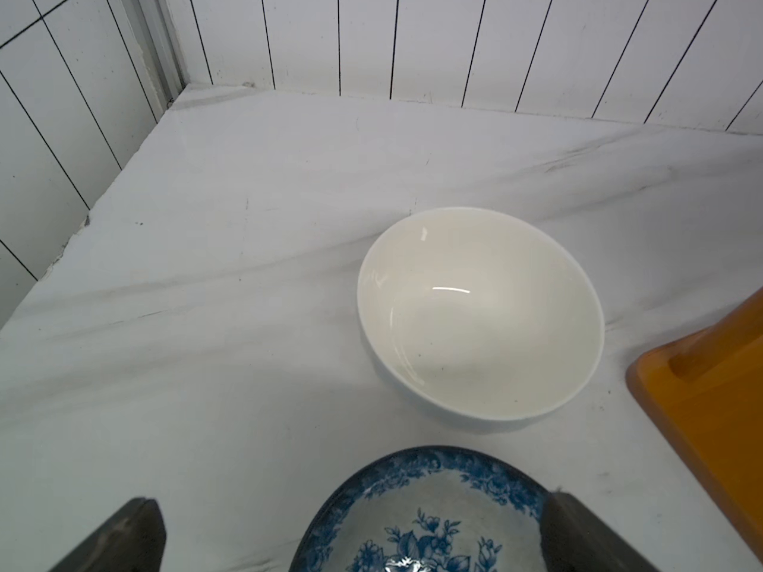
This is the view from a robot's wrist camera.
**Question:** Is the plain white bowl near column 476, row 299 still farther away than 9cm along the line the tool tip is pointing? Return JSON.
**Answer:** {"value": true}

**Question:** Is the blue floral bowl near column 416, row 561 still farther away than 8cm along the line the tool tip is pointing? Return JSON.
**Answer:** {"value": false}

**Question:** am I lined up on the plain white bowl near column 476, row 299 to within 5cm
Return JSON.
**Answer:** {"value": false}

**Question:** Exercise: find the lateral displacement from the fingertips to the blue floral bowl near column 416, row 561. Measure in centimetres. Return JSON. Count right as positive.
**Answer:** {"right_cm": 3.4}

